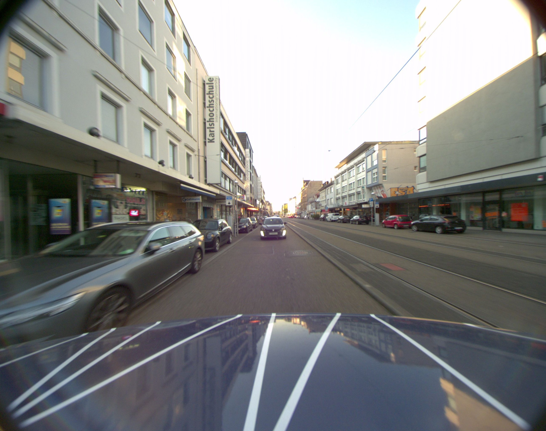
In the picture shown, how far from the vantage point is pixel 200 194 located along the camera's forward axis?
41.5ft

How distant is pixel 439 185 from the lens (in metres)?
19.5

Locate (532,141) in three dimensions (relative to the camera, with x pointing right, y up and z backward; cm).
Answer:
(1644, 487, -1220)

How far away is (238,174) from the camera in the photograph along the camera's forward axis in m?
34.2

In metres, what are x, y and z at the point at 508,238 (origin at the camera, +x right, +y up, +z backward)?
(14.55, -1.29, -11.91)

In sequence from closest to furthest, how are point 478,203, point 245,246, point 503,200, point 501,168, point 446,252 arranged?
point 446,252, point 245,246, point 501,168, point 503,200, point 478,203

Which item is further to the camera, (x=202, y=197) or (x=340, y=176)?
(x=340, y=176)

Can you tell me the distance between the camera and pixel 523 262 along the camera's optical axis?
5914 millimetres

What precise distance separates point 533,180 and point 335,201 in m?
42.0

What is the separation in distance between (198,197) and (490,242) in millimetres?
18578

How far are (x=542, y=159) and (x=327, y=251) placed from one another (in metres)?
15.9

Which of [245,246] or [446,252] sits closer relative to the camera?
[446,252]

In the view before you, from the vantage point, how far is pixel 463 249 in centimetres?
872

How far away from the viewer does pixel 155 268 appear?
3.45 metres

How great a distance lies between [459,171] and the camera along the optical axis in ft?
55.9

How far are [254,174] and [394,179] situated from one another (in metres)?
39.0

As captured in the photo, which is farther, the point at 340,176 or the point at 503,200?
the point at 340,176

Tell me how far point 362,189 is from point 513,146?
21.7 meters

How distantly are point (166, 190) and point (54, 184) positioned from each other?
4026 millimetres

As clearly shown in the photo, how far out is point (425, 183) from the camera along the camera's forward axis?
70.0 ft

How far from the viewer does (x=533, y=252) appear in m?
8.20

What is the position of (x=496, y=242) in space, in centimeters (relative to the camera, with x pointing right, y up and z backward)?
(1224, -140, -1057)

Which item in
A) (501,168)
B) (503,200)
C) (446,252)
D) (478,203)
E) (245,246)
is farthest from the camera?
(478,203)
